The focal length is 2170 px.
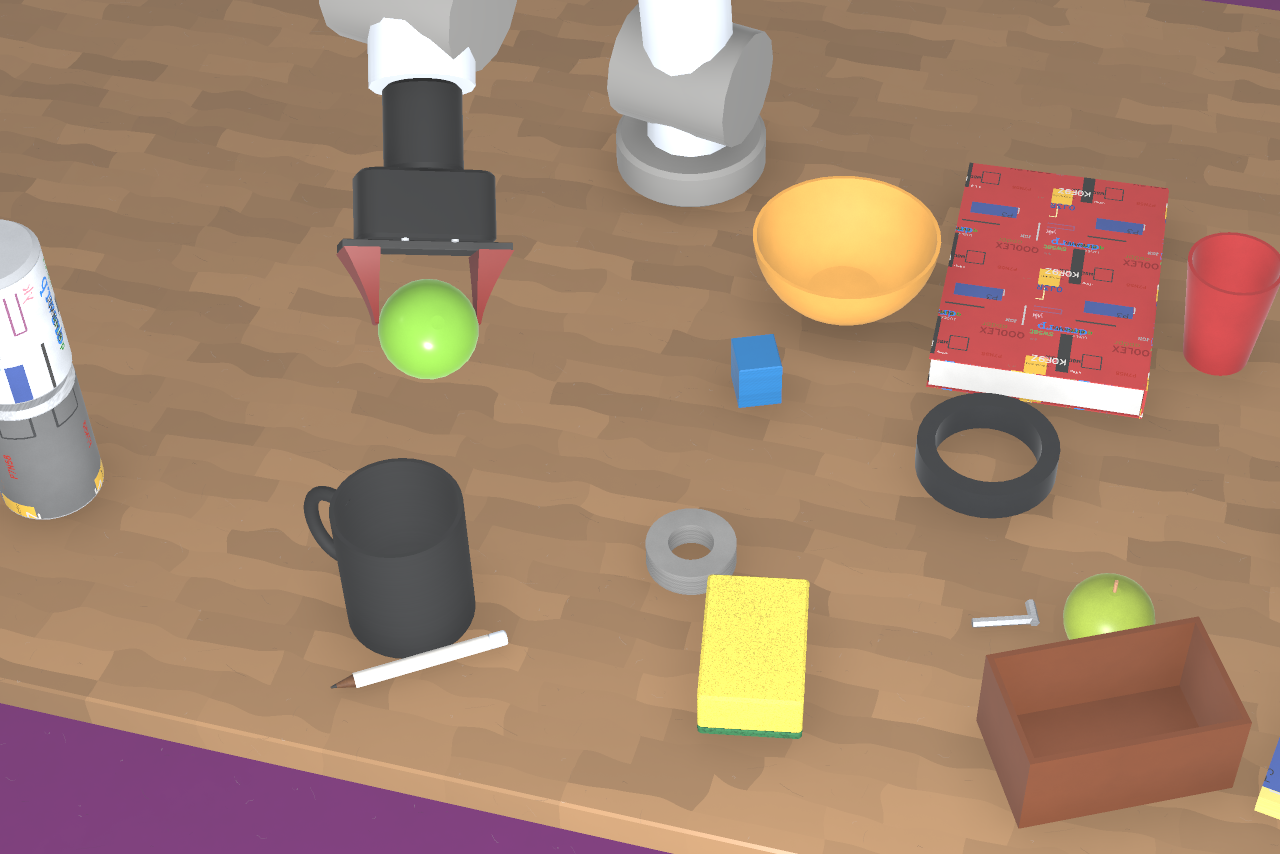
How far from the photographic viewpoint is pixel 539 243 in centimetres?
175.7

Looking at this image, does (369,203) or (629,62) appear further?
(629,62)

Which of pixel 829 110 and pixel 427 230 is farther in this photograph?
pixel 829 110

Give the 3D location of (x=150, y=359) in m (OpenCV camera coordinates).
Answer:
(-0.377, -0.052, 1.672)

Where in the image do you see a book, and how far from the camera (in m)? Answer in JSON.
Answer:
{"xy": [1051, 290], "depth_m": 1.660}

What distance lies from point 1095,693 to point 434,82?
1.955 ft

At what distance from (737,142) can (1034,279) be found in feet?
0.879

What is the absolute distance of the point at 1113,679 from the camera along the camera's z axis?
1.410m

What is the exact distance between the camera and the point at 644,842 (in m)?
1.385

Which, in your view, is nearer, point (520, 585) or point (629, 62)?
point (520, 585)

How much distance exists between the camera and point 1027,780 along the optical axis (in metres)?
1.322

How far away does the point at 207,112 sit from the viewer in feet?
6.189

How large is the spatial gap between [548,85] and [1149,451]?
63.7 cm

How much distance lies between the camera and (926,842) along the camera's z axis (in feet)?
4.443

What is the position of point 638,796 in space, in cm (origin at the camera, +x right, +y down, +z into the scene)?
(-0.1, 23.5, 138.3)

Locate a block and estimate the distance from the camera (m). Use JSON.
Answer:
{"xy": [756, 370], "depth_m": 1.595}

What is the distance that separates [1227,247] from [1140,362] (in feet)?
0.360

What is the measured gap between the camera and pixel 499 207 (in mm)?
1789

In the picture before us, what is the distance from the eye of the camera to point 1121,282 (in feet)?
5.462
